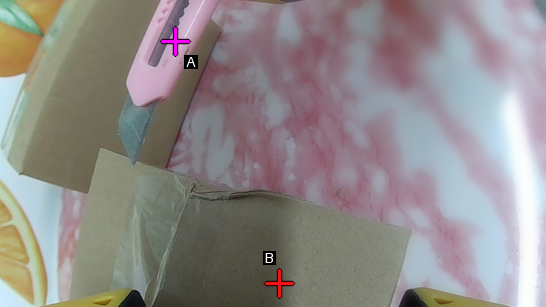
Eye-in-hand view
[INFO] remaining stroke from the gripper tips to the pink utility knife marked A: 5.7 cm
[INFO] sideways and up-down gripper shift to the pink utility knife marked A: Left by 2.8 cm, then up by 7.1 cm
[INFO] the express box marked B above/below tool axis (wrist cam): Up by 1.2 cm
